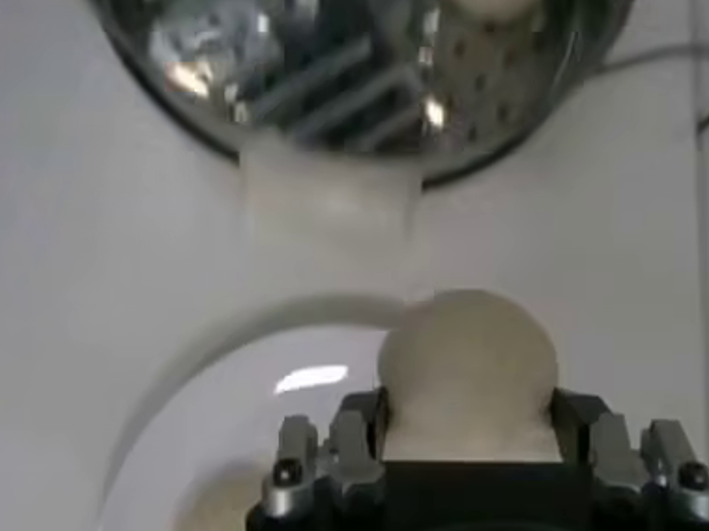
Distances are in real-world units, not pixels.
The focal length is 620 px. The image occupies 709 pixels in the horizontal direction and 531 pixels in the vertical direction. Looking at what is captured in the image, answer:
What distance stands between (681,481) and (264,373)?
34.2 cm

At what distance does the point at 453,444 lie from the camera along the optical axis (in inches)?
8.35

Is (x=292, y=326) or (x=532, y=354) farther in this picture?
(x=292, y=326)

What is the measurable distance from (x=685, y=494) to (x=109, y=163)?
0.455 meters

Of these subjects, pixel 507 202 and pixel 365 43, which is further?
pixel 507 202

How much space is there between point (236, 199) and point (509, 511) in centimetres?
38.4

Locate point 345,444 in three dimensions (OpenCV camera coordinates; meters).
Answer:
(-0.002, 0.049, 0.172)

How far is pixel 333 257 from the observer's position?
48.7cm

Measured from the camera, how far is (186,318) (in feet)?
1.563

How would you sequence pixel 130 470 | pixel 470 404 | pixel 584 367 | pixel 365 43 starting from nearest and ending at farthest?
pixel 470 404
pixel 365 43
pixel 130 470
pixel 584 367

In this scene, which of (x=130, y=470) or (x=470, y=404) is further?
(x=130, y=470)

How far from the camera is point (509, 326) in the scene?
9.01 inches

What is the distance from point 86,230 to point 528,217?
33.8 centimetres

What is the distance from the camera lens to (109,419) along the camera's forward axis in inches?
18.23

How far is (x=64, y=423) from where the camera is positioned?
461 mm

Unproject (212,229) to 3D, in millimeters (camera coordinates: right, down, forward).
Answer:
(-105, -28, 486)

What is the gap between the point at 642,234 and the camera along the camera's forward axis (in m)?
0.507

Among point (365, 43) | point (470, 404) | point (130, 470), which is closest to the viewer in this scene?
point (470, 404)

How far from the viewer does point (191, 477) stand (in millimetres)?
448

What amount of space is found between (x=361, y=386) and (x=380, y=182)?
0.215m

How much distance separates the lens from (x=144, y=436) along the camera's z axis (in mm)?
439

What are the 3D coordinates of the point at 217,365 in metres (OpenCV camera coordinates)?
(-0.093, 0.069, 0.448)

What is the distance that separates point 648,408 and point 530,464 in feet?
1.280
